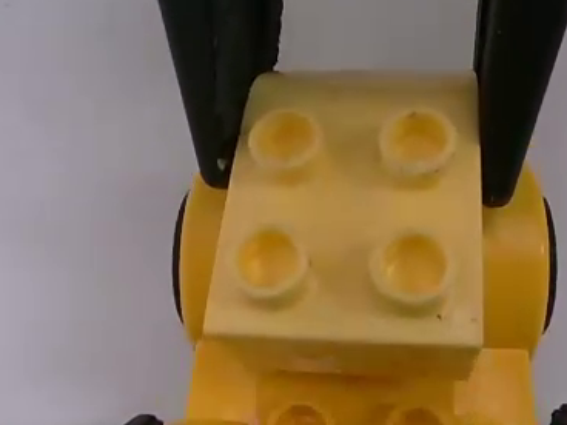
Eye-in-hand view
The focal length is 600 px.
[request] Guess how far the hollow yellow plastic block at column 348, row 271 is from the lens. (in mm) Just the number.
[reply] 76
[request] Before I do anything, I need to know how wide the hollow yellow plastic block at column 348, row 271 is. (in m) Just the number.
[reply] 0.03
